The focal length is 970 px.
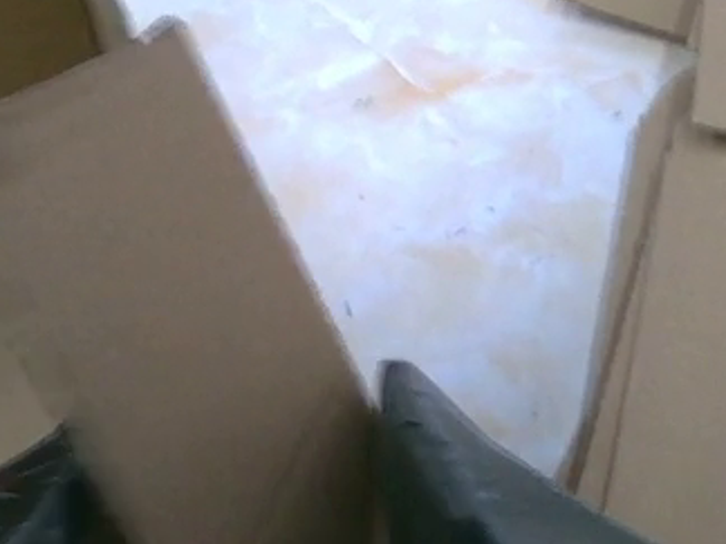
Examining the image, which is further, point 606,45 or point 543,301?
point 606,45

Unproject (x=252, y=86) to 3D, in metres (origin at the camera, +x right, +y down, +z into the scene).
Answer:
(-0.042, -0.070, 0.363)

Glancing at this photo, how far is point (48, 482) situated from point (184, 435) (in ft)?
0.048

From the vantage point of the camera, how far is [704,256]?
26.6cm

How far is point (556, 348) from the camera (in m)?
0.289

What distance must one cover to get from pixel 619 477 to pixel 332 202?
0.135 metres

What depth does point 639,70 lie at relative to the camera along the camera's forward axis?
33.5cm

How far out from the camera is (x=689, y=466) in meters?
0.239

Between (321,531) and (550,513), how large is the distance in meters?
0.037

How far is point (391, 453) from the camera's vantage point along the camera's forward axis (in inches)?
4.85

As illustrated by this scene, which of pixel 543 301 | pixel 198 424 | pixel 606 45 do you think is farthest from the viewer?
pixel 606 45

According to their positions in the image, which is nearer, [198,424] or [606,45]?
[198,424]

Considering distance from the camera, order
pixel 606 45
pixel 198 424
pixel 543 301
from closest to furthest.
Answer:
pixel 198 424 → pixel 543 301 → pixel 606 45

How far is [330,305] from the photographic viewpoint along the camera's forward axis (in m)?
0.309

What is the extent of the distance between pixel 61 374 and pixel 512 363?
0.214 meters

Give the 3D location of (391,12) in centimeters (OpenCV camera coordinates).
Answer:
(1.0, -9.9, 37.0)

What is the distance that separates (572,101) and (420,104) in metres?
0.052

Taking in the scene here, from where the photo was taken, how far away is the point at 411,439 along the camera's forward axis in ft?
0.368

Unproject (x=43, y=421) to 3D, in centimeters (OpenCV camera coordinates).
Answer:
(-5.3, 2.5, 15.9)

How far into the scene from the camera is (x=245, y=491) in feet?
0.353

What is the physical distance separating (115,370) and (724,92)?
0.240 metres

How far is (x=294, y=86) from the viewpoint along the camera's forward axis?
359 millimetres
